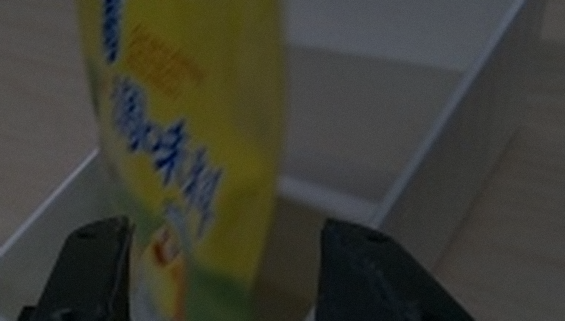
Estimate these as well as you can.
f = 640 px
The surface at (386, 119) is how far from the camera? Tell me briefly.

That's 277 mm.

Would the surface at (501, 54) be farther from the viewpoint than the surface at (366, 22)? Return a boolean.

False

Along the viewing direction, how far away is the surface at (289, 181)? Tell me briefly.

The depth is 313 mm.

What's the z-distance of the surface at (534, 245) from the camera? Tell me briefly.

Depth: 265 mm.

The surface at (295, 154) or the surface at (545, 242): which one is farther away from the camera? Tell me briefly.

The surface at (295, 154) is further away.

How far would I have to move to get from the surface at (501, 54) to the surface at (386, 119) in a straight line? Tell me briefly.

About 65 mm apart.

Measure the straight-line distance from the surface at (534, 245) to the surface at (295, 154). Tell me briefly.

It comes to 110 mm.

